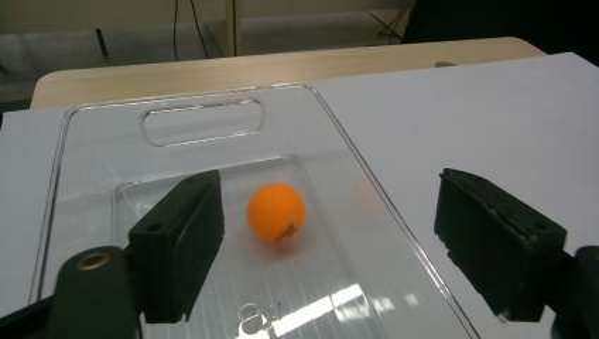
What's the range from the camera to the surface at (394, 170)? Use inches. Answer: ~11.5 in.
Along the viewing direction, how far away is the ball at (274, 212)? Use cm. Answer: ~20.4 cm.
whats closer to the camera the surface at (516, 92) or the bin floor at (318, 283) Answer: The bin floor at (318, 283).
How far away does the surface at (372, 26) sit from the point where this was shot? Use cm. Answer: ~203.8 cm.
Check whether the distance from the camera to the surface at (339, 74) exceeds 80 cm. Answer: Nope.
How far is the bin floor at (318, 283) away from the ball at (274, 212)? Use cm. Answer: ~5.9 cm.
